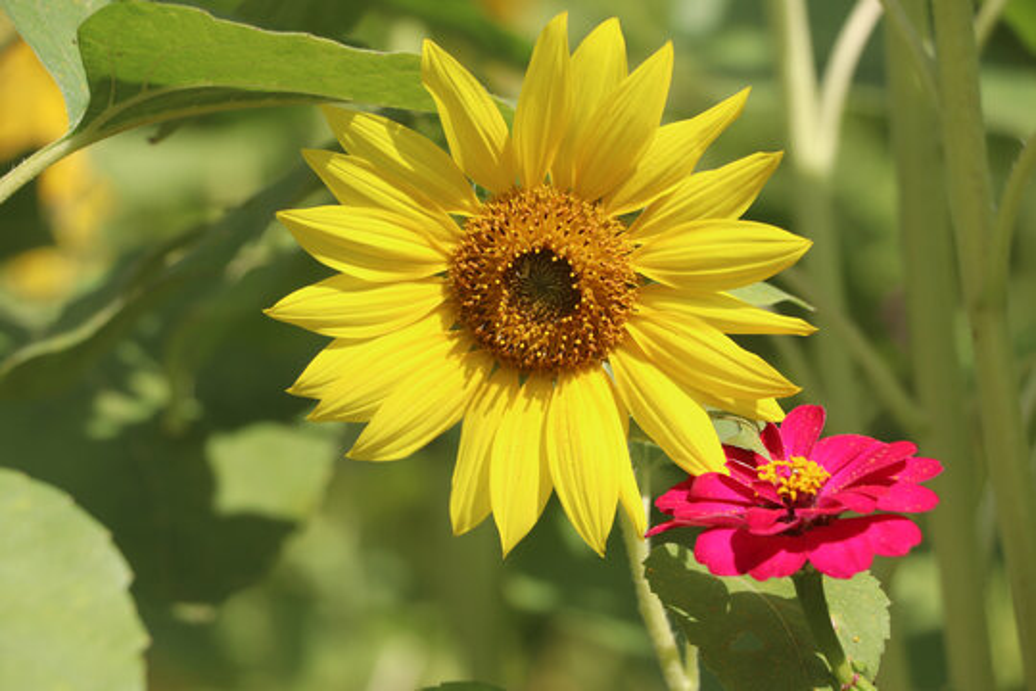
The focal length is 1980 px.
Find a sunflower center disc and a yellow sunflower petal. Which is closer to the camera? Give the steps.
Sunflower center disc: pixel (543, 281), depth ≈ 52.5 cm
Yellow sunflower petal: pixel (586, 452), depth ≈ 47.6 cm
Depths: 47.6 < 52.5
Answer: yellow sunflower petal
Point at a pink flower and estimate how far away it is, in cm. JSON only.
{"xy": [802, 501], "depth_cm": 45.0}
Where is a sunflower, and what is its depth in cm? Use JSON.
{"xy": [541, 283], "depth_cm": 52.5}
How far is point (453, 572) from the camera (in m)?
0.80
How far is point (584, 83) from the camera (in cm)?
48.1
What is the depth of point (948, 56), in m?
0.52
